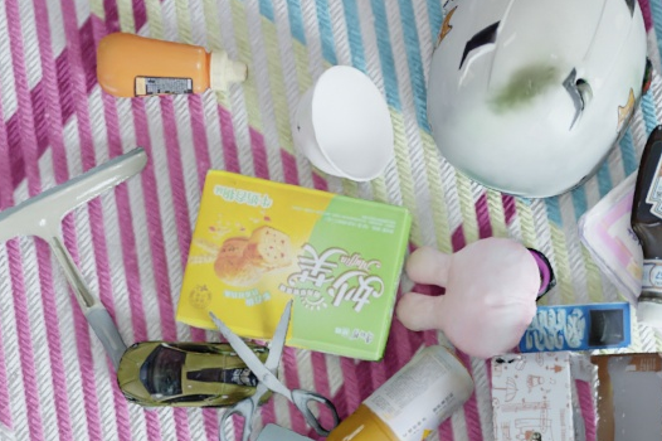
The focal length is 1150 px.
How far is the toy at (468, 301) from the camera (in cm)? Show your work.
Edge pixels: (399, 298), (538, 297)
Real span ≈ 13.9 cm
Apparent span = √((538 - 399)² + (298 - 297)²) = 139 px
Depth = focal length · real span / apparent span = 1150 · 13.9 / 139 = 115.0 cm
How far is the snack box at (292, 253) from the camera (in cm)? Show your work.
Edge pixels: (189, 244), (399, 287)
Real span ≈ 21.6 cm
Apparent span = √((399 - 189)² + (287 - 244)²) = 214 px
Depth = focal length · real span / apparent span = 1150 · 21.6 / 214 = 116.1 cm
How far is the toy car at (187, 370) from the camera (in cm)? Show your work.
Edge pixels: (115, 378), (258, 380)
Real span ≈ 14.3 cm
Apparent span = √((258 - 115)² + (380 - 378)²) = 143 px
Depth = focal length · real span / apparent span = 1150 · 14.3 / 143 = 115.0 cm
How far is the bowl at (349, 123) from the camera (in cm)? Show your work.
Edge pixels: (344, 65), (344, 179)
Real span ≈ 11.6 cm
Apparent span = 179 - 65 = 114 px
Depth = focal length · real span / apparent span = 1150 · 11.6 / 114 = 117.0 cm
